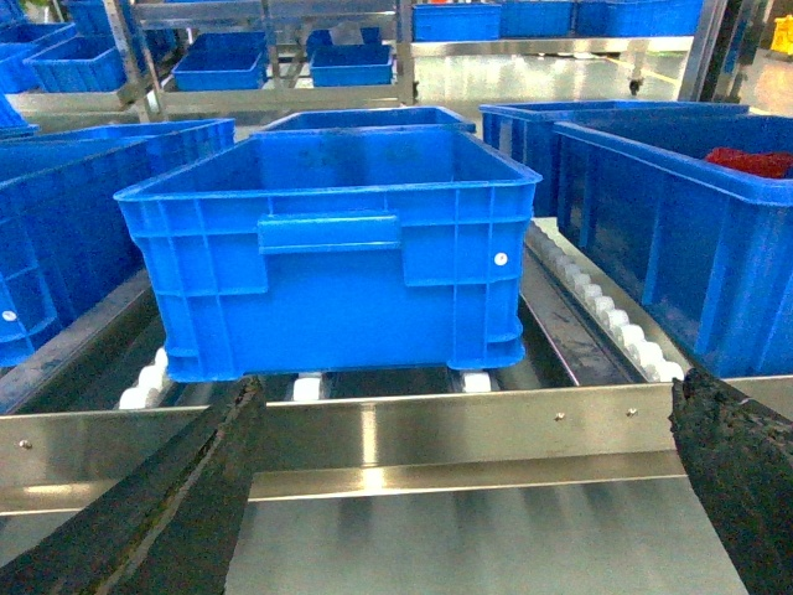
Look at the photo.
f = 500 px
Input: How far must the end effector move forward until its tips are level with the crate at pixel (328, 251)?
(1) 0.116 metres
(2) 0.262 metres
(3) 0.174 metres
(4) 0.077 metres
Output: (2) 0.262 metres
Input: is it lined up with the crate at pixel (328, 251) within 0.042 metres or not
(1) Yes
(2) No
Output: (2) No
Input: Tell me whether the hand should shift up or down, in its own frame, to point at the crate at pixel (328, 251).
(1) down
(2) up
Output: (1) down
